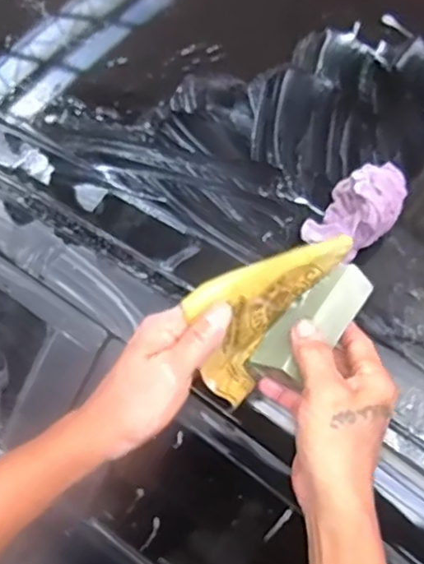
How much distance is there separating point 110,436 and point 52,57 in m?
1.421

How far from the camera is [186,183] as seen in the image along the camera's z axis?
72.7 centimetres

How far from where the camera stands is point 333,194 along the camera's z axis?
2.270 feet

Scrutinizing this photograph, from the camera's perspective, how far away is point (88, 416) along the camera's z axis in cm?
39.2

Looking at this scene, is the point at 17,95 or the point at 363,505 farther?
the point at 17,95

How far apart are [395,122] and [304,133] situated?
4.12 inches

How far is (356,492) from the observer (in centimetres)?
38.8

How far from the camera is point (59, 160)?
741 mm

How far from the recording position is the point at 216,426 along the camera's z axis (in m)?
0.638

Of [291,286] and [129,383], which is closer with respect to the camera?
[129,383]

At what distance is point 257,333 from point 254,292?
0.048m

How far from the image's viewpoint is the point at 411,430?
0.604 meters

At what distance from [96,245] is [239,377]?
30.7 cm

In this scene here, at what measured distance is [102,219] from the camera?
715 millimetres

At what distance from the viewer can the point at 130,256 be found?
703 mm

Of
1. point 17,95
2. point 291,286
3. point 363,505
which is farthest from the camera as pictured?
point 17,95

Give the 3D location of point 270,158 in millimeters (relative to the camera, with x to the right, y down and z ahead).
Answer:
(64, -138, 738)

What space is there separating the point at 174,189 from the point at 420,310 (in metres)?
0.299

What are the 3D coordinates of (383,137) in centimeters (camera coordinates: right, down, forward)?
(19.2, -16.0, 75.5)

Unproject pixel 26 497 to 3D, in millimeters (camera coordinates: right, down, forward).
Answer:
(-120, 140, 374)

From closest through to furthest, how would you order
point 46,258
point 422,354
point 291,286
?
point 291,286 < point 422,354 < point 46,258

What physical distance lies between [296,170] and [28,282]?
33.5cm

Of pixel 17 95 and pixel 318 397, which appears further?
pixel 17 95
